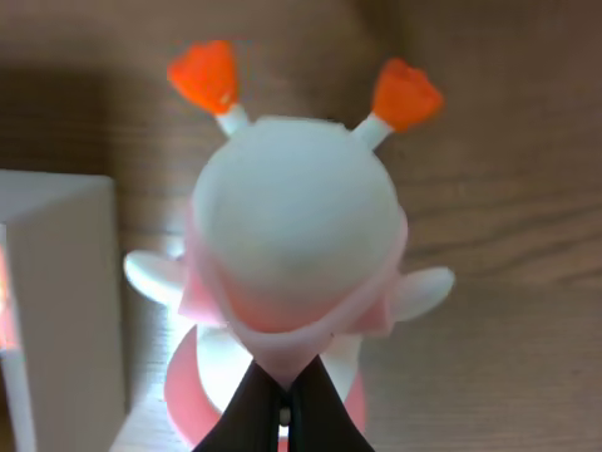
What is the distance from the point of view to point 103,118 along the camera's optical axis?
23.8 centimetres

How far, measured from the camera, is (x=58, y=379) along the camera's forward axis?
19.8 centimetres

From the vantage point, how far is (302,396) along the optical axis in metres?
0.070

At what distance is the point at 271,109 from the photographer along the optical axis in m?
0.237

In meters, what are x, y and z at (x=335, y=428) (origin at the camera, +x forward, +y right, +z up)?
(0.061, 0.005, -0.030)

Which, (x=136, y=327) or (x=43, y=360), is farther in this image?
(x=136, y=327)

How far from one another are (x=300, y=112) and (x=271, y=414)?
19.7 centimetres

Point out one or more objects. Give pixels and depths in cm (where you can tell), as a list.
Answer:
- box wall [63,289]: 20.0 cm
- toy [294,226]

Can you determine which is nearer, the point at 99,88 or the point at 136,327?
the point at 99,88

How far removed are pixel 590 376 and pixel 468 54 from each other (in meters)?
0.233

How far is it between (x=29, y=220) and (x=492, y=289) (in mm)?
265

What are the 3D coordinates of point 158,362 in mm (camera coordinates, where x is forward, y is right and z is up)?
(286, -102, -97)

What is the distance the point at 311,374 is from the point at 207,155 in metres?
0.191

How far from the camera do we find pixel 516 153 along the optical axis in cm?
24.4

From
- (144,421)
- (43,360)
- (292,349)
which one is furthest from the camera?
(144,421)

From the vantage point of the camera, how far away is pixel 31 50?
0.742ft

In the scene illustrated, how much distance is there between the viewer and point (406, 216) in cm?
25.5

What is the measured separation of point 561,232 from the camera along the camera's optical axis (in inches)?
10.15
